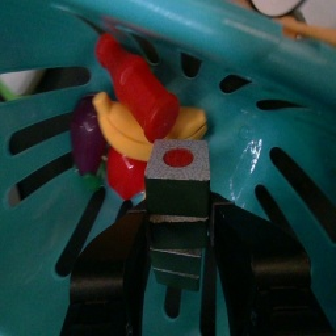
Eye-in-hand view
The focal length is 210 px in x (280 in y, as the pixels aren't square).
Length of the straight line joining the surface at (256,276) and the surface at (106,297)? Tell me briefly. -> Straight line: 52 millimeters.
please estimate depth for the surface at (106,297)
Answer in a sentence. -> Its depth is about 69 millimeters.
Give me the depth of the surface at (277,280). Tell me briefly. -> 71 millimeters from the camera.
